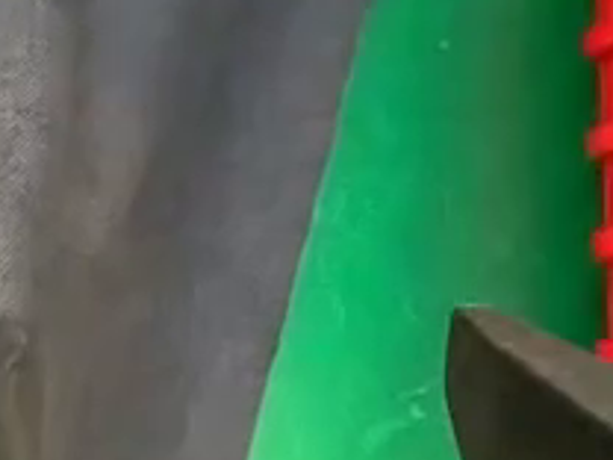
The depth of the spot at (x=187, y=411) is 23.4 cm.
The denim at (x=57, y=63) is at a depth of 21.7 cm.
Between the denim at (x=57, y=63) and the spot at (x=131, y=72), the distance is 2.0 cm.
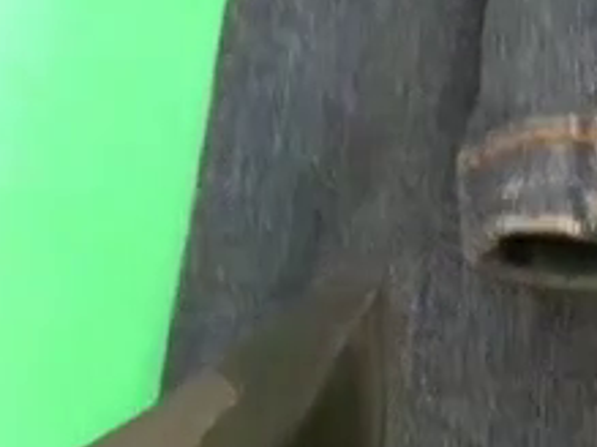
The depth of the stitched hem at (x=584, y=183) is 11.6 cm.
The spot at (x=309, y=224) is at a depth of 13.9 cm.
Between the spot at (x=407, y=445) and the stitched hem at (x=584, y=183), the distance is 4.6 cm.
